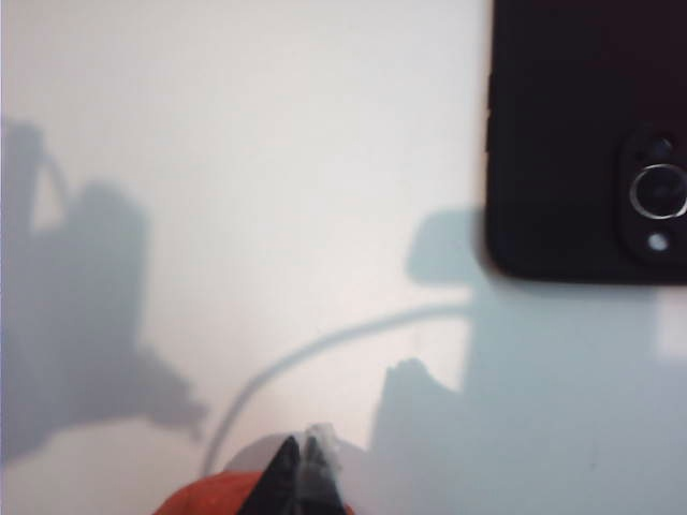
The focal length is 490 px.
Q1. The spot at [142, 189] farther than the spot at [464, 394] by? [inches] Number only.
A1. 1.3

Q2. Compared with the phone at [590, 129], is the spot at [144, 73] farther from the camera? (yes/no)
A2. Yes.

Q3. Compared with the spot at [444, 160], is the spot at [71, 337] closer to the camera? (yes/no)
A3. No.

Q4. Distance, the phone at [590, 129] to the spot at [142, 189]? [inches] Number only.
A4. 6.0

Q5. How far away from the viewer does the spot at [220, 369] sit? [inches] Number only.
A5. 6.8

